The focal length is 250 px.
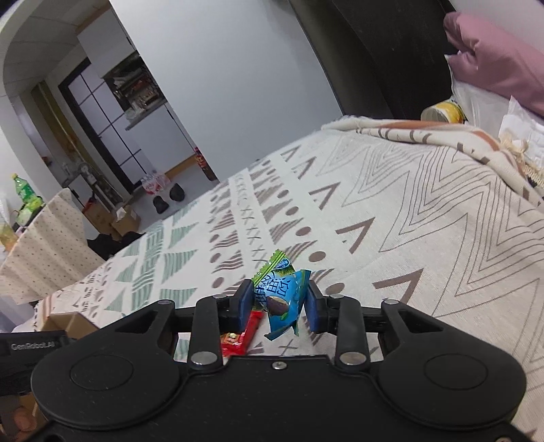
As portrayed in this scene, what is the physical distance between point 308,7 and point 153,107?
2.334 m

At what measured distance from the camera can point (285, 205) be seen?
0.350 m

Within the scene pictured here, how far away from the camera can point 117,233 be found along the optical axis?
1844 millimetres

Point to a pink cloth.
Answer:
(499, 57)

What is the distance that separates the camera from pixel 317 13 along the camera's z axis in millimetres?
391

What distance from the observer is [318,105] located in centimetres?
136.4

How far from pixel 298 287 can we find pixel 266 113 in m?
1.373

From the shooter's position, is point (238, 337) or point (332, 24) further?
point (332, 24)

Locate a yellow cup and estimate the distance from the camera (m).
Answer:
(445, 112), 0.293 m

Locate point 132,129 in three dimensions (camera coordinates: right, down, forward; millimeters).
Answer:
(-1533, -981, 2190)

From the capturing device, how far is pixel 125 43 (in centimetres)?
175.5

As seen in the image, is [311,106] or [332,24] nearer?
[332,24]

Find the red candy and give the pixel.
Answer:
(243, 335)

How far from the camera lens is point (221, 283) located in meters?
0.300

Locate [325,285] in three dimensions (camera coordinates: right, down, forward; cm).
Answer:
(4.2, 5.8, 22.9)

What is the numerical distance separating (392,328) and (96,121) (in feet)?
11.764

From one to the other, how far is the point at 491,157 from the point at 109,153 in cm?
359.1

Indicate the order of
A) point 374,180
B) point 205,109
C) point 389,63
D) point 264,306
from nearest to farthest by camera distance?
1. point 264,306
2. point 374,180
3. point 389,63
4. point 205,109

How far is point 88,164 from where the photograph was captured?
8.233 feet

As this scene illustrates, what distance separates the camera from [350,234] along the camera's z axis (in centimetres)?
25.9
